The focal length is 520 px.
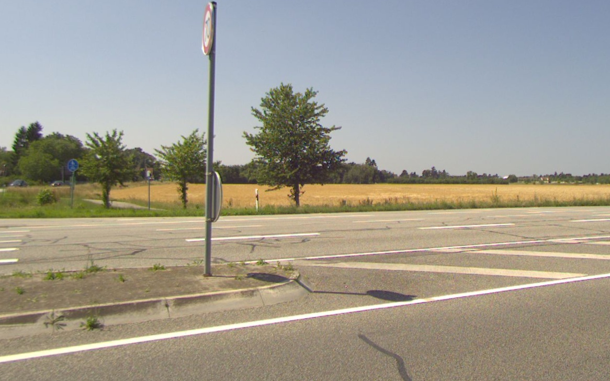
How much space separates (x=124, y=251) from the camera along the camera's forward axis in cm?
871

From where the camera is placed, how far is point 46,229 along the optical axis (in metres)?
12.6

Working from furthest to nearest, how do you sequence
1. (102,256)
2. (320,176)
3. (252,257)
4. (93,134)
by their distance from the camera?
(93,134)
(320,176)
(102,256)
(252,257)

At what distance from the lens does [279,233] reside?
11.2 metres

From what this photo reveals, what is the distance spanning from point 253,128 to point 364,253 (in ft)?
85.5

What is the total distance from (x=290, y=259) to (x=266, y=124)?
1061 inches

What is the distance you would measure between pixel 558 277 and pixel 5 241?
949 centimetres

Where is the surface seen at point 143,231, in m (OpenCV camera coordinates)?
(-3.59, 0.87, 11.90)

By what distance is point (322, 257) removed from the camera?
830cm

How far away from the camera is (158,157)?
33.5 meters

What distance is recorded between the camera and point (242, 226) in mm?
13164

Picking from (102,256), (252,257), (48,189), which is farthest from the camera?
(48,189)

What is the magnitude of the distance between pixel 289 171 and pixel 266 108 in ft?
13.0

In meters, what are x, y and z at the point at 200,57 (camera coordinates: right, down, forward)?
(-1.27, -1.56, 6.33)

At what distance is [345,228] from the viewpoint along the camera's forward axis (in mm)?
12216

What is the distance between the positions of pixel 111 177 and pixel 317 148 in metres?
16.5

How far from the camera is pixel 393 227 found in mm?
12469

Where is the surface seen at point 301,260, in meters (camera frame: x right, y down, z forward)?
(-0.05, 1.03, 8.06)

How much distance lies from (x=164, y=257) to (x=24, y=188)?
57.7 m

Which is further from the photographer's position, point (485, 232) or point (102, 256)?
point (485, 232)

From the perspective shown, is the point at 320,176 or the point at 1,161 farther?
the point at 1,161

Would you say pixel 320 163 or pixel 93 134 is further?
pixel 93 134

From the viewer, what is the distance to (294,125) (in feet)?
99.2
